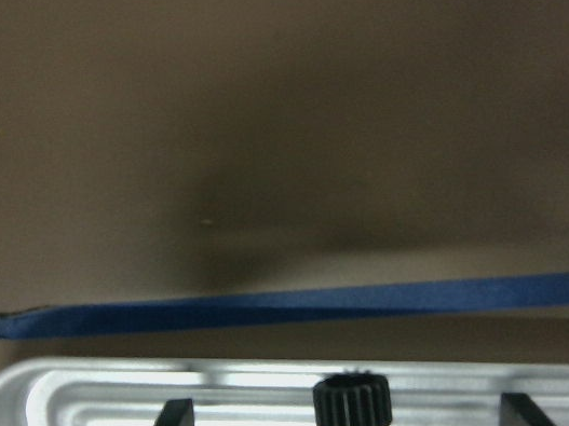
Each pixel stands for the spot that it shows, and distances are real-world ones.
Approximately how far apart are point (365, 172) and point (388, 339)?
52mm

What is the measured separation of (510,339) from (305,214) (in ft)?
0.24

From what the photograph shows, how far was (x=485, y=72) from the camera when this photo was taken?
135 mm

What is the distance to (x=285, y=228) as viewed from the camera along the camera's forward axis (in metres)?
0.15

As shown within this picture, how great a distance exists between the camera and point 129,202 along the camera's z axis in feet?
0.49

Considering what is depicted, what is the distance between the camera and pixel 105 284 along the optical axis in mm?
155

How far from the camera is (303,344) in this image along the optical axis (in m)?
0.15

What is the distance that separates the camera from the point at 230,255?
0.15 meters

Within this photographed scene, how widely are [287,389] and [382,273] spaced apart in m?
0.05

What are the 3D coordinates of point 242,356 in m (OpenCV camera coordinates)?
(-0.013, 0.044, 0.155)

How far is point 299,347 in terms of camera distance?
0.15 metres

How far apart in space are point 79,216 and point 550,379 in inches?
5.87

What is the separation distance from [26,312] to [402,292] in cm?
11.6

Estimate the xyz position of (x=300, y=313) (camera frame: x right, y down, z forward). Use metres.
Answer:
(0.005, 0.030, 0.151)

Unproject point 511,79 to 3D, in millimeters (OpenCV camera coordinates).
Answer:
(61, -36, 134)

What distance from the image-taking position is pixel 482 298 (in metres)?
0.15

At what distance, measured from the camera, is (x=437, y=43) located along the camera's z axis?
0.13 meters

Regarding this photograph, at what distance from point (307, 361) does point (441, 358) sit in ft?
0.14

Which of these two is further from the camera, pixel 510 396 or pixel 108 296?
pixel 108 296
